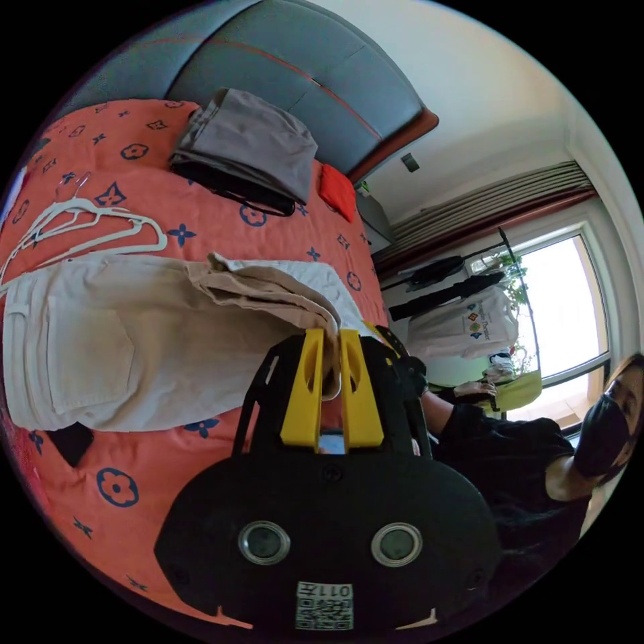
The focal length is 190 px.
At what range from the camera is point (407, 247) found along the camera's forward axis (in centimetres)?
136.3

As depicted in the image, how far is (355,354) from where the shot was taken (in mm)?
98

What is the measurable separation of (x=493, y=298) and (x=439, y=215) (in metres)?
0.764

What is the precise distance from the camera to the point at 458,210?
1043 millimetres

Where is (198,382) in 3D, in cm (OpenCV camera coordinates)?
(-16.7, 7.1, 21.0)

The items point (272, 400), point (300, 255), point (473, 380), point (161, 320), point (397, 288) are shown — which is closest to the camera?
point (272, 400)

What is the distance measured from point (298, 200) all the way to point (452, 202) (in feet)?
4.563

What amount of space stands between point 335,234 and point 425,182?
111.1 centimetres

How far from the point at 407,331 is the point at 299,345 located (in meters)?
1.317

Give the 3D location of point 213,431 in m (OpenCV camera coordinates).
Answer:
(-0.154, 0.143, 0.211)

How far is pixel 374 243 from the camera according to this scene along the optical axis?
1.141 meters

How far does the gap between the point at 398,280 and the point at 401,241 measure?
1.278ft

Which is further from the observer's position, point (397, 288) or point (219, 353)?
point (397, 288)

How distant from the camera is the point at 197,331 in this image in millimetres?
224

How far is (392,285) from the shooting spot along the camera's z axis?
4.215 ft

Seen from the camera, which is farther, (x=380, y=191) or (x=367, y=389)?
(x=380, y=191)

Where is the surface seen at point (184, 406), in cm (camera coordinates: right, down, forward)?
(-17.8, 9.9, 18.9)

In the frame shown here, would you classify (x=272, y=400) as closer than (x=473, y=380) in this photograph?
Yes

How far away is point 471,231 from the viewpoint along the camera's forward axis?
101.8 centimetres

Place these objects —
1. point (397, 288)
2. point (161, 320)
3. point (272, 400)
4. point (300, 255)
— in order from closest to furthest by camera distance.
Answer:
point (272, 400) → point (161, 320) → point (300, 255) → point (397, 288)

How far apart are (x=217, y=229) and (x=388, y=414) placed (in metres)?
0.380

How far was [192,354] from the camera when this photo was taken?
0.699 feet

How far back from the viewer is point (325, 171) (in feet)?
1.965
